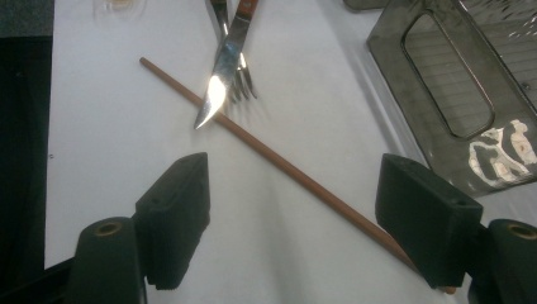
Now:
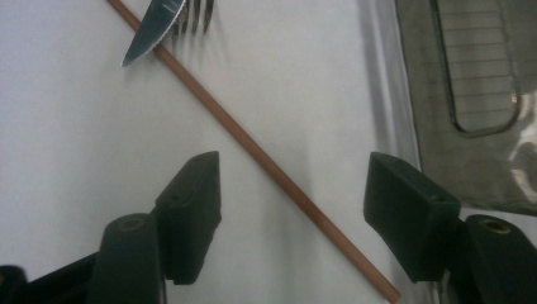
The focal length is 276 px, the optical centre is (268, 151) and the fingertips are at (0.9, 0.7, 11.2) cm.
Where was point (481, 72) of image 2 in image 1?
[456, 101]
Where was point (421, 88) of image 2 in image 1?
[415, 118]
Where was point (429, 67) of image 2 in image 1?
[417, 103]
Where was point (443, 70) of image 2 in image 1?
[431, 102]
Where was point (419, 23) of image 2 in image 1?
[401, 75]
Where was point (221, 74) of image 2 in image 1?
[265, 127]
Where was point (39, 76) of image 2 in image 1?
[121, 147]
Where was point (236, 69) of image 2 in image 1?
[276, 122]
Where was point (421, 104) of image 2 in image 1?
[419, 130]
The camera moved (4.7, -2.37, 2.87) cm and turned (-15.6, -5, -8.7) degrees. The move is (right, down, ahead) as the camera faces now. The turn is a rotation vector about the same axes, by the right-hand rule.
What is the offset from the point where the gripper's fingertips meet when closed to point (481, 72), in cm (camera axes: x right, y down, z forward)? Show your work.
Same point in image 1: (456, 101)
Lens distortion: small
With the camera's turn undone = (456, 101) rotated by (15.6, 5, 8.7) degrees = (524, 48)
Shift in x = 524 − 481 = 43 px
Pixels from centre = 524 − 268 = 256 px
Depth = (focal length × move right − pixels from centre × move ahead) ÷ shift = (276 × 4.7 − 256 × 2.87) ÷ 43 = (1297.2 − 734.72) ÷ 43 = 562.48 ÷ 43 = 13.1 cm
Right of the camera ≈ 10.3 cm
Down from the camera ≈ -3.8 cm
Offset = (right, down, depth) − fingertips = (10.3, -3.8, 13.1) − (0.9, 0.7, 11.2) = (9.4, -4.5, 1.9) cm
Between the fingers? no
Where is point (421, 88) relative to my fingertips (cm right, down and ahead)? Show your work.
Same point in image 1: (415, 118)
Lens distortion: small
With the camera's turn undone = (415, 118) rotated by (15.6, 5, 8.7) degrees = (468, 62)
Shift in x = 468 − 421 = 47 px
Pixels from centre = 468 − 268 = 200 px
Depth = (focal length × move right − pixels from centre × move ahead) ÷ shift = (276 × 4.7 − 200 × 2.87) ÷ 47 = (1297.2 − 574) ÷ 47 = 723.2 ÷ 47 = 15.4 cm
Right of the camera = (x − centre x) × depth ÷ focal length = (421 − 268) × 15.4 ÷ 276 = 8.5 cm
Down from the camera = (y − centre y) × depth ÷ focal length = (88 − 151) × 15.4 ÷ 276 = -3.5 cm
Offset = (right, down, depth) − fingertips = (8.5, -3.5, 15.4) − (0.9, 0.7, 11.2) = (7.6, -4.2, 4.2) cm
Between the fingers? no
